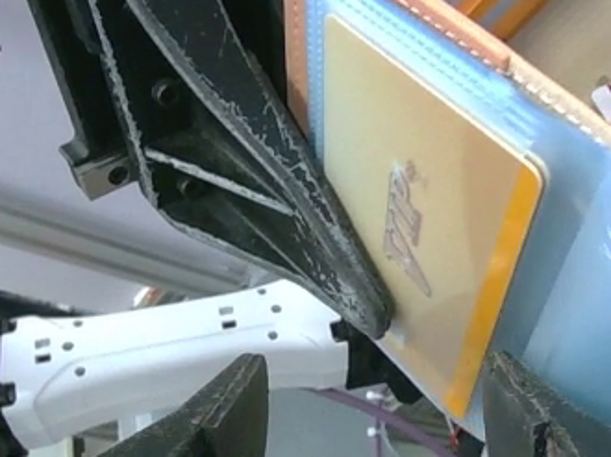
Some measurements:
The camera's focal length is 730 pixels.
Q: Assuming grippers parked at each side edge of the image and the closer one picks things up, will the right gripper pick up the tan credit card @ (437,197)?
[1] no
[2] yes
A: 2
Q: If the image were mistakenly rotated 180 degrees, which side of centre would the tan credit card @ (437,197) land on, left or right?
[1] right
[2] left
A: 2
